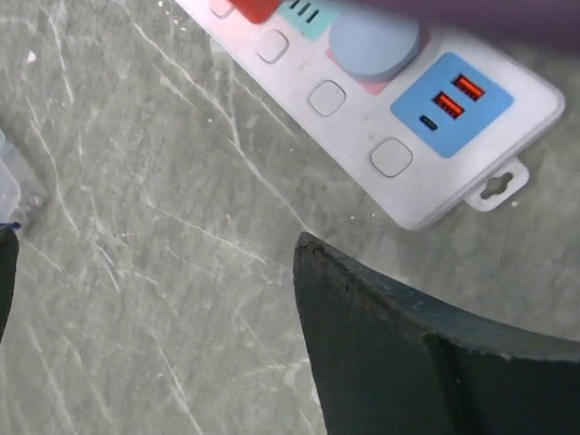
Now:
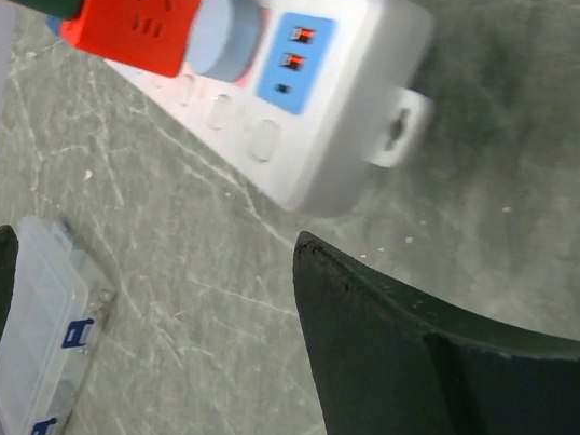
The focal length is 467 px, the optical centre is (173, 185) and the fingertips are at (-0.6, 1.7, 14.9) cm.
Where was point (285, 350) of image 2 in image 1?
[243, 292]
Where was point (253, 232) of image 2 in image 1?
[233, 167]
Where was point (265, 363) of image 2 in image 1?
[218, 301]
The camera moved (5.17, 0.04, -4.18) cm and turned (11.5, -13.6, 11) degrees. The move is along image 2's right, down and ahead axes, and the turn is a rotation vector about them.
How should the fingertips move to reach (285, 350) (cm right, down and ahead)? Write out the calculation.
In image 1: (243, 292)
Lens distortion: small
Without the rotation = (243, 292) rotated by (-11.5, 13.6, -11) degrees = (405, 380)
Parallax in x = 405 - 285 = 120 px
Pixels from centre = 405 - 173 = 232 px
Depth = (focal length × move right - pixels from centre × move ahead) / parallax = (467 × 5.17 - 232 × (-4.18)) / 120 = (2414.39 - (-969.76)) / 120 = 3384.15 / 120 = 28.2 cm
Right of the camera = (x - centre x) × depth / focal length = (285 - 173) × 28.2 / 467 = 6.8 cm
Down from the camera = (y - centre y) × depth / focal length = (350 - 185) × 28.2 / 467 = 10.0 cm
Offset = (right, down, depth) - fingertips = (6.8, 10.0, 28.2) - (-0.6, 1.7, 14.9) = (7.4, 8.3, 13.3) cm
Is that point where the fingertips would close? no
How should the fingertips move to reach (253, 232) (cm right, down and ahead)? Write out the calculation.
In image 1: (233, 167)
Lens distortion: small
Without the rotation = (233, 167) rotated by (-11.5, 13.6, -11) degrees = (357, 240)
Parallax in x = 357 - 253 = 104 px
Pixels from centre = 357 - 173 = 184 px
Depth = (focal length × move right - pixels from centre × move ahead) / parallax = (467 × 5.17 - 184 × (-4.18)) / 104 = (2414.39 - (-769.12)) / 104 = 3183.51 / 104 = 30.6 cm
Right of the camera = (x - centre x) × depth / focal length = (253 - 173) × 30.6 / 467 = 5.2 cm
Down from the camera = (y - centre y) × depth / focal length = (232 - 185) × 30.6 / 467 = 3.1 cm
Offset = (right, down, depth) - fingertips = (5.2, 3.1, 30.6) - (-0.6, 1.7, 14.9) = (5.8, 1.4, 15.7) cm
Is that point where the fingertips would close? no
